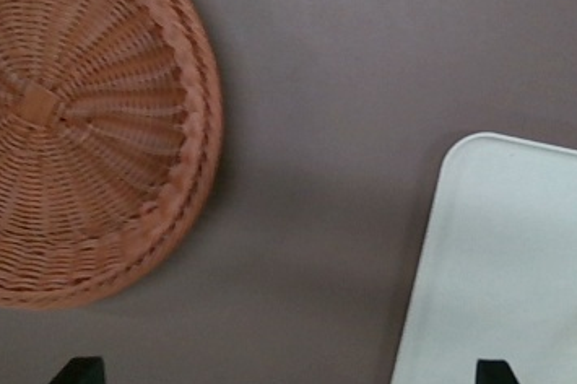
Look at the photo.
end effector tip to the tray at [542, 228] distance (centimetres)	38.0
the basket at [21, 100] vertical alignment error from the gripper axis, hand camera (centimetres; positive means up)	+4.8
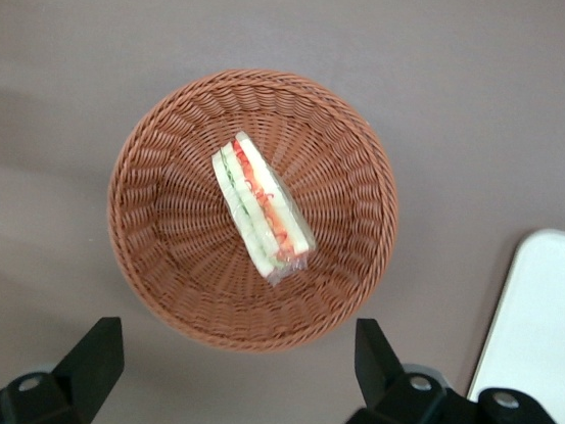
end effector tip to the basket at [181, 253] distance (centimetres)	30.2
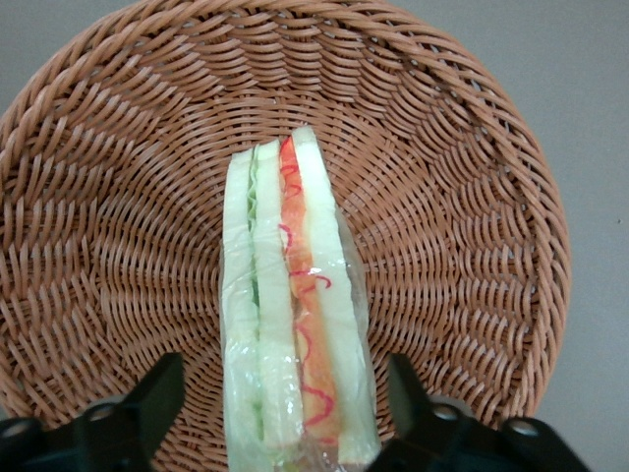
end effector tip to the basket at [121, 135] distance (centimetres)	14.9
